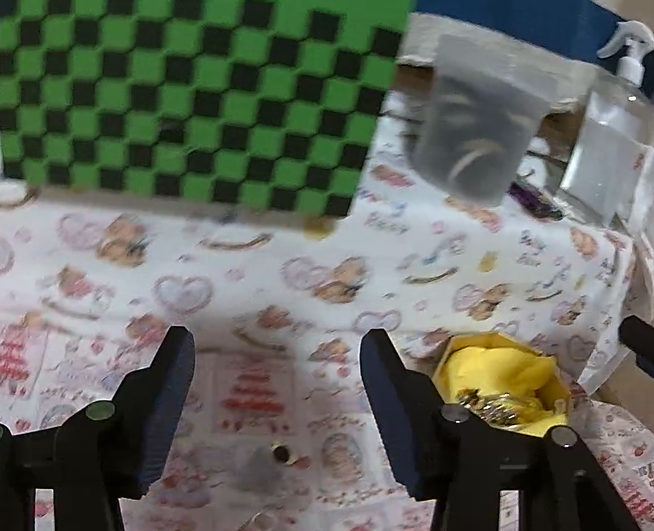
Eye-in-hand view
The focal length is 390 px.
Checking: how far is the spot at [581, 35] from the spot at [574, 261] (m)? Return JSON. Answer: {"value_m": 0.203}
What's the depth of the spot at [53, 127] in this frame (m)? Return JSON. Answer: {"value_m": 0.128}
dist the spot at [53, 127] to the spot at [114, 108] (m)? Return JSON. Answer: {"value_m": 0.030}
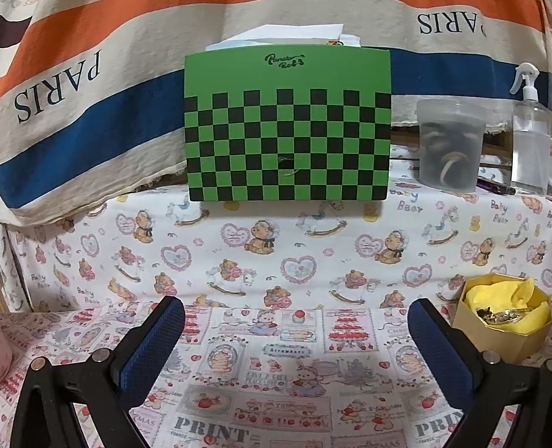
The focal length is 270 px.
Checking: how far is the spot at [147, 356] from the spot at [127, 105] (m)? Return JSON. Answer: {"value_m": 0.251}
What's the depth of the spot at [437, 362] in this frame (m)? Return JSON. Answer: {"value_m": 0.069}
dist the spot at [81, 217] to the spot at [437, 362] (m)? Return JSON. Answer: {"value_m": 0.364}
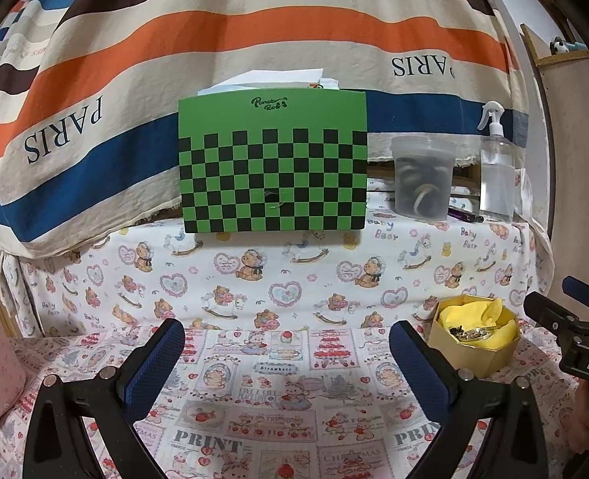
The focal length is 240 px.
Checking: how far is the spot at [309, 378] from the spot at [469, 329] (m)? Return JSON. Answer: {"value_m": 0.220}
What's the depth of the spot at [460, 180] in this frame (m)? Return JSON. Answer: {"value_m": 0.379}
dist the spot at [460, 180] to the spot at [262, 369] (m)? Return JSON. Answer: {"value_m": 0.459}
